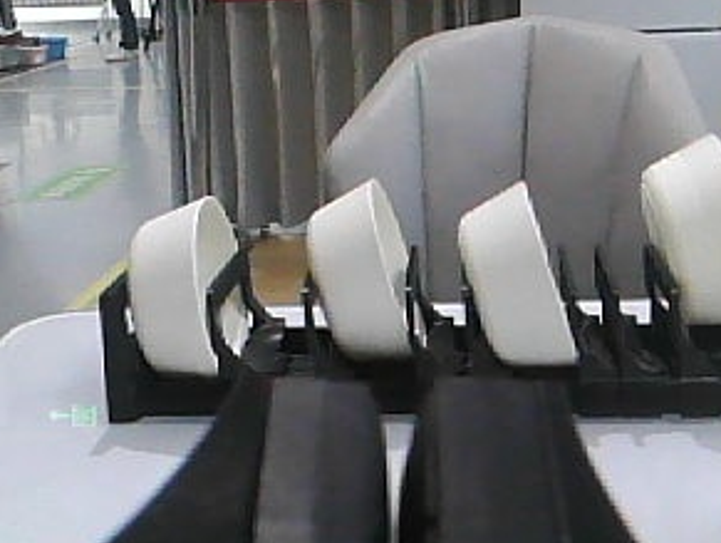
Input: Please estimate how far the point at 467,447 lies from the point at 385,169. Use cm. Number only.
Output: 142.0
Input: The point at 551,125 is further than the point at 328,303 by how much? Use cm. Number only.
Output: 81.7
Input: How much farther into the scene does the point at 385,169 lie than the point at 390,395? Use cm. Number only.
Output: 79.6
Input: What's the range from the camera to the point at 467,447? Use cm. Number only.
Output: 10.2
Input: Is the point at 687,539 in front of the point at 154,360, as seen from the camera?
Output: yes
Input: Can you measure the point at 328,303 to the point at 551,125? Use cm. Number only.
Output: 88.3
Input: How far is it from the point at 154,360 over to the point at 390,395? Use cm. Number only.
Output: 14.3
